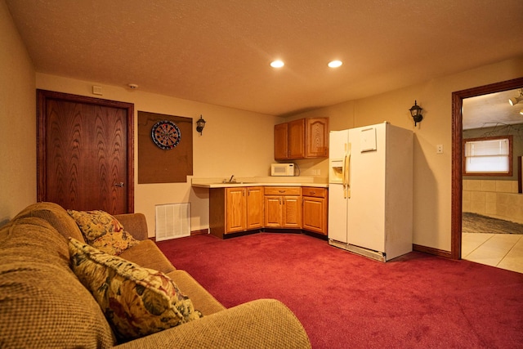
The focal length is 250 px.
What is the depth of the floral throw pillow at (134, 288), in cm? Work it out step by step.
Endpoints: (71, 237), (139, 338)
Real span: about 34.6 cm
Span in pixels = sqrt((139 - 71)^2 + (338 - 237)^2) = 122 px
Distance = focal length * real span / span in pixels = 250 * 34.6 / 122 = 70.9 cm
